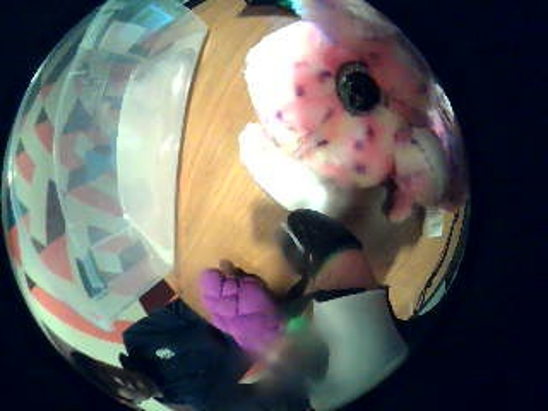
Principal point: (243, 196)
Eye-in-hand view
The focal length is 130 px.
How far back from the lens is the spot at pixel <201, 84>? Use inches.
approx. 4.4 inches
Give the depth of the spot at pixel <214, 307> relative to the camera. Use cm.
approx. 9.2 centimetres
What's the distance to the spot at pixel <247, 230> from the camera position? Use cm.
approx. 12.8 centimetres
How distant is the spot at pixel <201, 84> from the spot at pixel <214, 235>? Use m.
approx. 0.170 metres
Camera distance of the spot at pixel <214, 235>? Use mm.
approx. 149 millimetres
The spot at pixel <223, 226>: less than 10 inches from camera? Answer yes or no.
yes
